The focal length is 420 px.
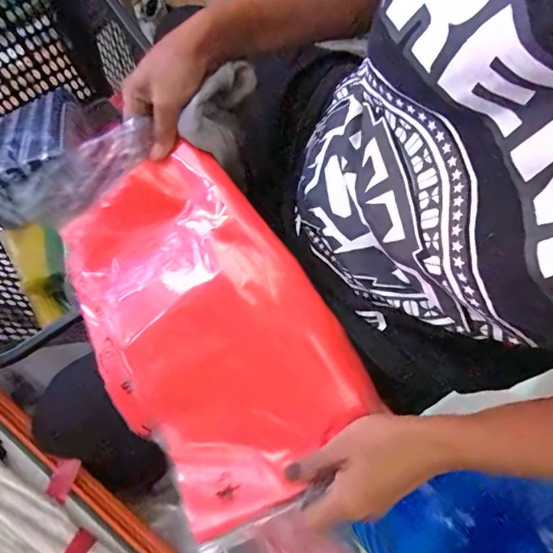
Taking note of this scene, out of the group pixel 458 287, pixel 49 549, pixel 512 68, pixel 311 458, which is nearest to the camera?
pixel 512 68

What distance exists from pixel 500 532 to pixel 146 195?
53.3 cm

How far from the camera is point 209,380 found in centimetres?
38.9

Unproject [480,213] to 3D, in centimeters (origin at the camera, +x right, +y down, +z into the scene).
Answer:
(9.9, -3.1, 21.1)

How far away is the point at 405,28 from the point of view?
224mm

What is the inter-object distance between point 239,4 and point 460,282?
0.295 m

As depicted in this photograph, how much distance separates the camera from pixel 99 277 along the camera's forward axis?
16.59 inches

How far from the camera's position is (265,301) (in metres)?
0.389

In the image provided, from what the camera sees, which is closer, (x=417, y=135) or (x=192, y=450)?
(x=417, y=135)

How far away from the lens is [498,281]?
0.206 meters

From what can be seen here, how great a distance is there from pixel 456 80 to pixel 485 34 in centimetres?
2.4

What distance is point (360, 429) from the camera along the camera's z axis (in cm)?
33.1

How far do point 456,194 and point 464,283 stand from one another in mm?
47

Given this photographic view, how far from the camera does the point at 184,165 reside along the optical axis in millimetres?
390

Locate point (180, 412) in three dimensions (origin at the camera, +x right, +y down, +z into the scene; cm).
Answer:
(-8.7, 12.2, 38.3)

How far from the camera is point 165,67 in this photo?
0.345 meters

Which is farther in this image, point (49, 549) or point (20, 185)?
point (20, 185)

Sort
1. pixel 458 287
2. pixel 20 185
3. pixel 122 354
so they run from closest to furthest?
pixel 458 287
pixel 122 354
pixel 20 185

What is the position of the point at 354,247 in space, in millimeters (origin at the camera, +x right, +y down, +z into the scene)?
(62, -24, 345)

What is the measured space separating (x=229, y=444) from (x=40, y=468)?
0.310 meters

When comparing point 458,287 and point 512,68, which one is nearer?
point 512,68

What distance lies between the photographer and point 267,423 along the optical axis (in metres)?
0.368

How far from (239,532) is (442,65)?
33.8 centimetres
